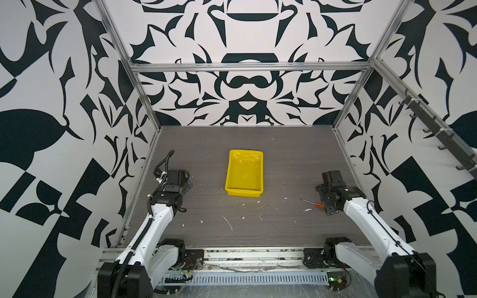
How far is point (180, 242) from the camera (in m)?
0.670
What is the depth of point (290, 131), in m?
1.252
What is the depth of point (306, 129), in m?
1.261
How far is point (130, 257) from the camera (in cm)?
41.7
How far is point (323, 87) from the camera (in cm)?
107.0
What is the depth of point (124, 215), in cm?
91.9
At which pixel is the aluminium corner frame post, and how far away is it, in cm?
(144, 99), 109.4 cm
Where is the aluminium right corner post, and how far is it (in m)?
(362, 80), 0.996 m
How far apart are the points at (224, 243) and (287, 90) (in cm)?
85.8
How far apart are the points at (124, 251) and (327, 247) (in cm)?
63.6
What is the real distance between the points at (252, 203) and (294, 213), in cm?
19.9
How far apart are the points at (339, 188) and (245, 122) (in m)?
0.768
